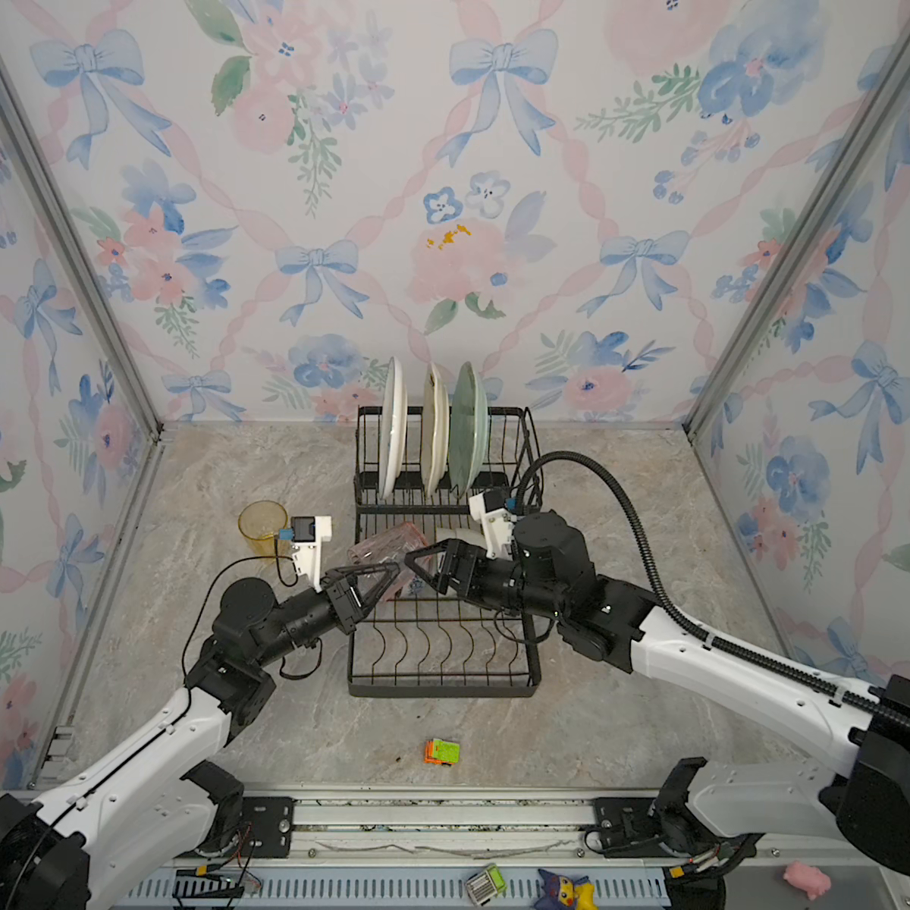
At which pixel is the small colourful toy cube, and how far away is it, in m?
(436, 751), 0.793 m
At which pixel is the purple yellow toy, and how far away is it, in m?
(582, 889), 0.693 m
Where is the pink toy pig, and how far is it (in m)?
(815, 883), 0.698 m
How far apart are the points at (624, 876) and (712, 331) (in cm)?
93.2
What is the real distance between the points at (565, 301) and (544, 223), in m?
0.161
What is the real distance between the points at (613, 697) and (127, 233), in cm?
107.6
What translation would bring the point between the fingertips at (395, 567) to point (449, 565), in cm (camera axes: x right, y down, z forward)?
6.2, -1.2, -6.2
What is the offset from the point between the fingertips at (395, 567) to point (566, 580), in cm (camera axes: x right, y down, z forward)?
17.5, -0.7, -13.9
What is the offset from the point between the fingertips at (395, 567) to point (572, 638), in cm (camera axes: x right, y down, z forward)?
18.1, 5.3, -13.9
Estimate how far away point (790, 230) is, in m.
0.935
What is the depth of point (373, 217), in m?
0.930
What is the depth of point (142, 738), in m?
0.519
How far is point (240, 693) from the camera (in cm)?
59.6
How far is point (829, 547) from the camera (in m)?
0.890
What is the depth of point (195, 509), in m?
1.088
